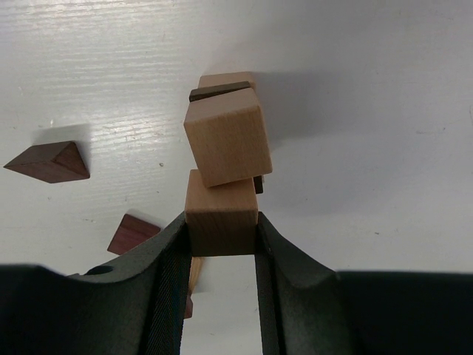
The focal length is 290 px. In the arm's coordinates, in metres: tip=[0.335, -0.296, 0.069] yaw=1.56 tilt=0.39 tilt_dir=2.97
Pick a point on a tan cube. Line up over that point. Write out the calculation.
Tan cube: pixel (220, 212)
Going straight down, the gripper lands at: (223, 213)
Offset right in the image ≈ -0.001 m
Offset up in the image ≈ 0.018 m
Image right, in the arm's axes = (cos(yaw), sin(yaw)) = (cos(1.56), sin(1.56)) = (0.011, 1.000)
Image up, in the arm's axes = (-sin(yaw), cos(yaw)) = (-1.000, 0.011)
Move = offset right × image right + offset up × image up = -0.001 × (0.011, 1.000) + 0.018 × (-1.000, 0.011) = (-0.018, -0.001) m
New position = tip + move = (0.335, -0.296) + (-0.018, -0.001) = (0.317, -0.297) m
Distance to move = √((-0.018)² + (-0.001)²) = 0.018 m
Lined up before the move (within 0.02 m)? 0.018 < 0.02, so yes
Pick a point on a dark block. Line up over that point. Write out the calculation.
Dark block: pixel (53, 163)
Going straight down, the gripper lands at: (223, 213)
Offset right in the image ≈ -0.097 m
Offset up in the image ≈ 0.016 m
Image right, in the arm's axes = (cos(yaw), sin(yaw)) = (cos(1.56), sin(1.56)) = (0.011, 1.000)
Image up, in the arm's axes = (-sin(yaw), cos(yaw)) = (-1.000, 0.011)
Move = offset right × image right + offset up × image up = -0.097 × (0.011, 1.000) + 0.016 × (-1.000, 0.011) = (-0.017, -0.097) m
New position = tip + move = (0.335, -0.296) + (-0.017, -0.097) = (0.318, -0.393) m
Distance to move = √((-0.017)² + (-0.097)²) = 0.098 m
Lined up before the move (within 0.02 m)? 0.098 ≥ 0.02, so no
